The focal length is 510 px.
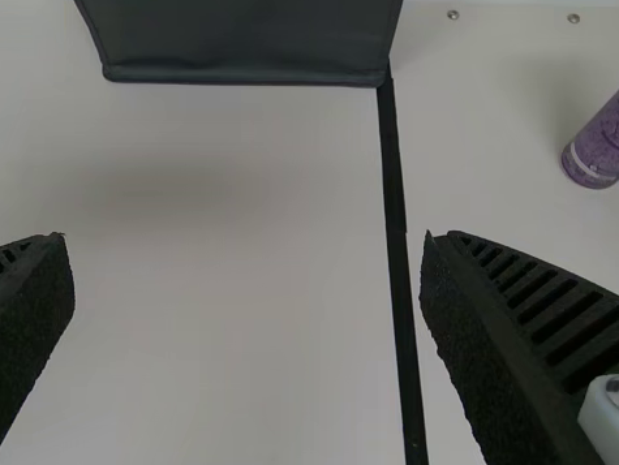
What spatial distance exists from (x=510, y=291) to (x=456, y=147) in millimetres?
450

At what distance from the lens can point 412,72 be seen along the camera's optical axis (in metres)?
0.552

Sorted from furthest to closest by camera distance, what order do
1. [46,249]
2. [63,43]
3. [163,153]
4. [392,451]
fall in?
1. [63,43]
2. [163,153]
3. [392,451]
4. [46,249]

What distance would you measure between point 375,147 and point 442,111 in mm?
86

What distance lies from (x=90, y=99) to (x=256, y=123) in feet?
0.570

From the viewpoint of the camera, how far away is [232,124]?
51.1 cm

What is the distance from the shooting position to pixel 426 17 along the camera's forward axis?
585 millimetres

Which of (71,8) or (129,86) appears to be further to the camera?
(71,8)

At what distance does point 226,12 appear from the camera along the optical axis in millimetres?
450

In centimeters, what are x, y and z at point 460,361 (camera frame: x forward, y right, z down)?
(9.6, 2.8, 2.3)

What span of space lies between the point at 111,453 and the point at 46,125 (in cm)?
31.8

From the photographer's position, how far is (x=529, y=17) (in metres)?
0.595

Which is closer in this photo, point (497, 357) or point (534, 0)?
point (497, 357)

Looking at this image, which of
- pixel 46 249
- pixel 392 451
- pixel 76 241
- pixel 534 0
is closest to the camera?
pixel 46 249

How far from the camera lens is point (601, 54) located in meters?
0.581

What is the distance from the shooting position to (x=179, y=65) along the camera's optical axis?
51.3 centimetres

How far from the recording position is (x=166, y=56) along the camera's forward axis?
0.500 metres

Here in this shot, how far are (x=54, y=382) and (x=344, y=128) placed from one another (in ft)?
1.148

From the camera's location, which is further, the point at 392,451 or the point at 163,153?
the point at 163,153

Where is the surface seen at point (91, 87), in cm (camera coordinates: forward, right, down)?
(51.7, -22.7, -15.1)

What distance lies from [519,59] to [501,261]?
0.545 meters

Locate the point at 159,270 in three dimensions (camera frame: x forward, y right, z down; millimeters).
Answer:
(448, -133, 33)

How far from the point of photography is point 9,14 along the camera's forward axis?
0.548 meters
